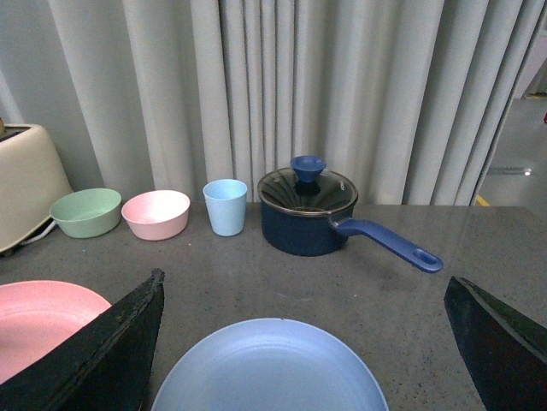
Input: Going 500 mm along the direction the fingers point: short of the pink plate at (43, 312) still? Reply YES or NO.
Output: NO
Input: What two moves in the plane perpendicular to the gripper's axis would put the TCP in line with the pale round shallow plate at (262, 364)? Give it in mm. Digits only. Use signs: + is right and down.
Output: -21, +269
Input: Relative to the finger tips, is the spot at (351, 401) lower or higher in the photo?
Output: lower
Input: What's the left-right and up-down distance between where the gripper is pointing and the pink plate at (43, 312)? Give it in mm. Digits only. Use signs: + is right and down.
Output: -290, +245
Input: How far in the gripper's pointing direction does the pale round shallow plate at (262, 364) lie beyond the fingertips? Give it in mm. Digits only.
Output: 166
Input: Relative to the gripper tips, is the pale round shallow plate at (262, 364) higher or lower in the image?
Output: lower
